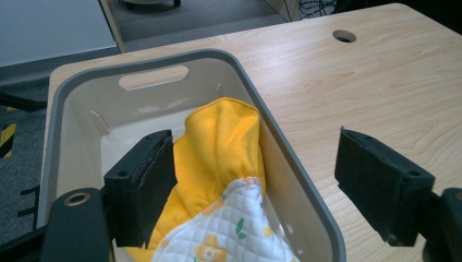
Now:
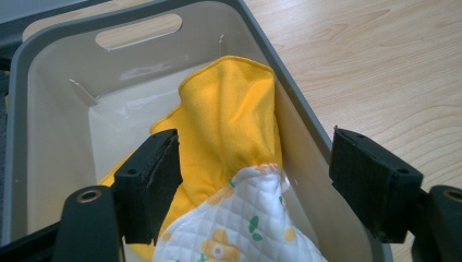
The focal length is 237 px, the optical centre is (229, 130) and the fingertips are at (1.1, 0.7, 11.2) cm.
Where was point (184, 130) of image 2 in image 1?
[185, 154]
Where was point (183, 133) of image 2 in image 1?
[184, 157]
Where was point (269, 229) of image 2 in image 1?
[252, 227]
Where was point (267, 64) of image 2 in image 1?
[254, 106]
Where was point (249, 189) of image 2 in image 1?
[236, 198]
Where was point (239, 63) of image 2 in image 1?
[232, 103]
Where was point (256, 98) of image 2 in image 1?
[245, 129]
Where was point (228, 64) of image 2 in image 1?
[224, 103]
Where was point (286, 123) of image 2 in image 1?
[268, 153]
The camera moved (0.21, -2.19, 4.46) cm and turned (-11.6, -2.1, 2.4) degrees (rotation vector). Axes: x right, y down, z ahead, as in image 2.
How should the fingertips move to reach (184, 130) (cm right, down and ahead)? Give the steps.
Same point in image 1: (185, 154)
Lens distortion: small
Corrected for the turn = (185, 154) rotated by (11.6, 2.1, -2.4) degrees = (194, 107)
Parallax in y = 107 - 130 = -23 px
Pixels from centre = 107 - 130 = -23 px
Depth = (focal length * move down - pixels from centre * move ahead) / parallax = (237 * (-2.19) - (-23) * 4.46) / (-23) = (-519.03 - (-102.58)) / (-23) = -416.45 / (-23) = 18.1 cm
Right of the camera = (x - centre x) * depth / focal length = (184 - 229) * 18.1 / 237 = -3.4 cm
Down from the camera = (y - centre y) * depth / focal length = (130 - 130) * 18.1 / 237 = 0.0 cm
Offset = (right, down, depth) - fingertips = (-3.4, 0.0, 18.1) - (1.1, 0.7, 11.2) = (-4.5, -0.7, 6.9) cm
Is that point where the fingertips would close? no
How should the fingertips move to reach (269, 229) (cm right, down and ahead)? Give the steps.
Same point in image 1: (252, 227)
Lens distortion: small
Corrected for the turn = (252, 227) rotated by (11.6, 2.1, -2.4) degrees = (262, 174)
Parallax in y = 174 - 229 = -55 px
Pixels from centre = 174 - 130 = 44 px
Depth = (focal length * move down - pixels from centre * move ahead) / parallax = (237 * (-2.19) - 44 * 4.46) / (-55) = (-519.03 - 196.24) / (-55) = -715.27 / (-55) = 13.0 cm
Right of the camera = (x - centre x) * depth / focal length = (269 - 229) * 13.0 / 237 = 2.2 cm
Down from the camera = (y - centre y) * depth / focal length = (229 - 130) * 13.0 / 237 = 5.4 cm
Offset = (right, down, depth) - fingertips = (2.2, 5.4, 13.0) - (1.1, 0.7, 11.2) = (1.1, 4.7, 1.8) cm
Is that point where the fingertips would close? no
